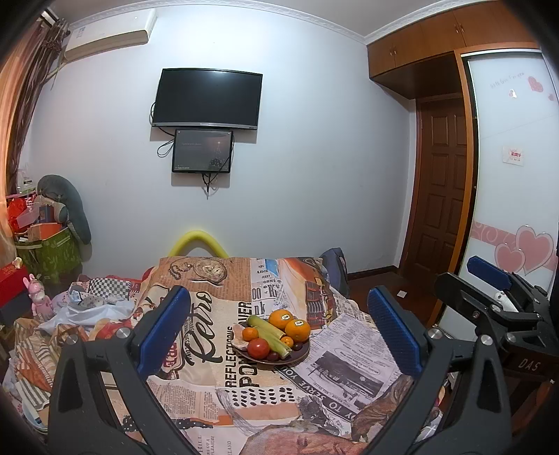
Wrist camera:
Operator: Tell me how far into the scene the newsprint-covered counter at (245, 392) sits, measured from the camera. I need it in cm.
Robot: About 31.6 centimeters.
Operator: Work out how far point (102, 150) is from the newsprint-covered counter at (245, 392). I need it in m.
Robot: About 1.620 meters.
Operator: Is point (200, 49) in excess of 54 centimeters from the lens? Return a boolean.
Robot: True
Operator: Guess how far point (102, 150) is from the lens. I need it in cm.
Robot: About 105.0 centimeters.
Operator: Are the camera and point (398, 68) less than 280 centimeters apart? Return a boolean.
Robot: True
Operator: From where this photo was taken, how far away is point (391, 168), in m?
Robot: About 1.908 meters.
